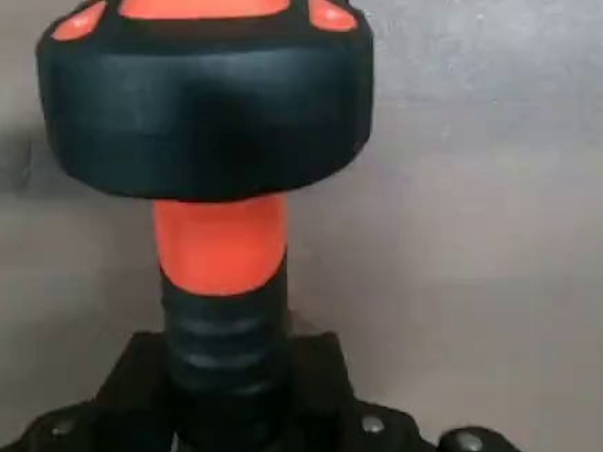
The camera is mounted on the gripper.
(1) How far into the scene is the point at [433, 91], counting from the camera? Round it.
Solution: 7 in
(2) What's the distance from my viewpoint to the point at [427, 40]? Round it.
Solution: 7 in
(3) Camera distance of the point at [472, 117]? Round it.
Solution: 7 in
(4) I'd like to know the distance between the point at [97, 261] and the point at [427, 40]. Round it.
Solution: 5 in
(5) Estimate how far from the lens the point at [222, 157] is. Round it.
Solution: 3 in
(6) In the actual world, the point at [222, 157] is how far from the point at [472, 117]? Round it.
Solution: 5 in
